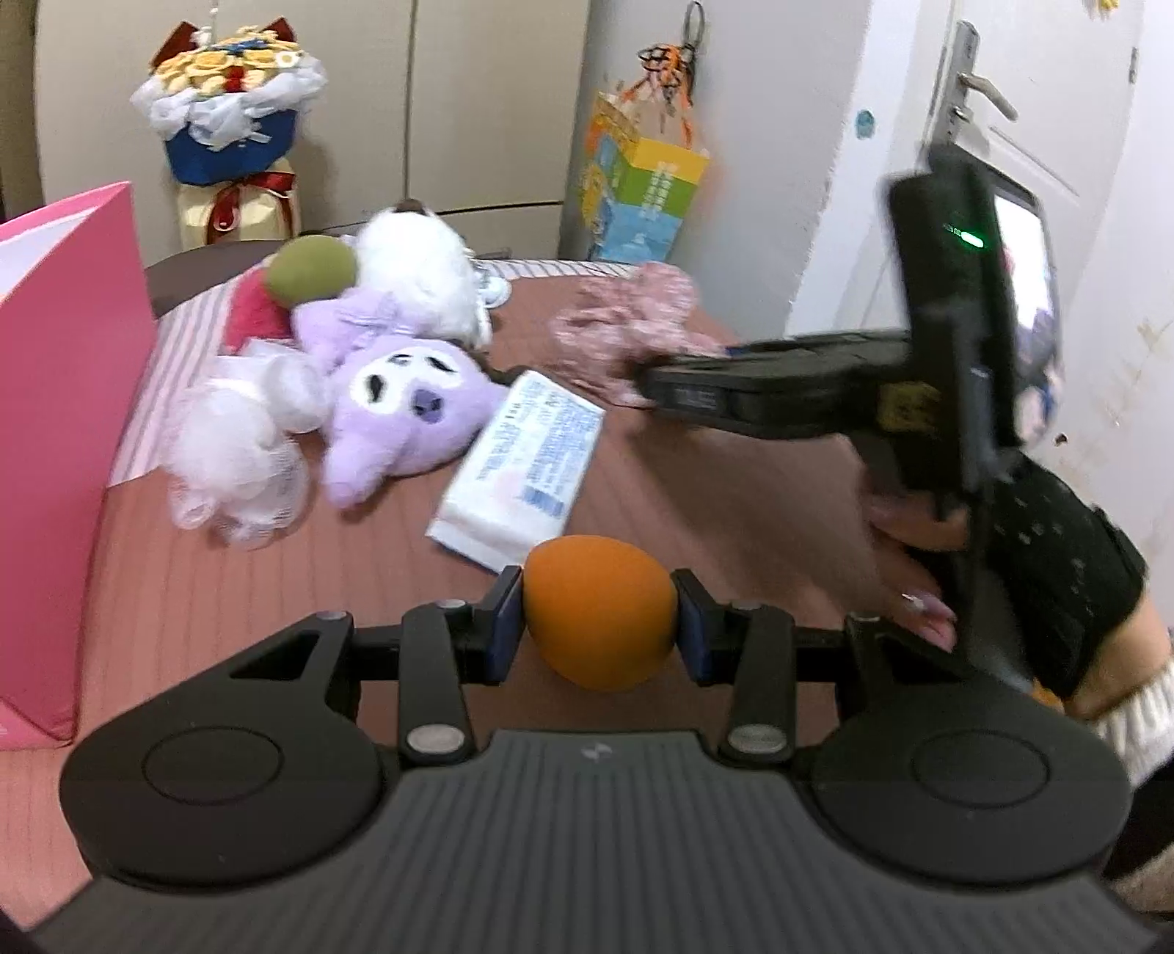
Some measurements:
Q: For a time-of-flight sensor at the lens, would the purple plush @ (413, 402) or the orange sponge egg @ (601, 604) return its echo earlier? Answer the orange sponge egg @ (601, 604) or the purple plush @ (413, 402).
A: the orange sponge egg
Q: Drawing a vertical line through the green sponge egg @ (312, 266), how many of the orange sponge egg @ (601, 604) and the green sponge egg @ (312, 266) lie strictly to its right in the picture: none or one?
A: one
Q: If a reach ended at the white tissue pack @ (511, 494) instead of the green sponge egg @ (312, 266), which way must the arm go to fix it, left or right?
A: left
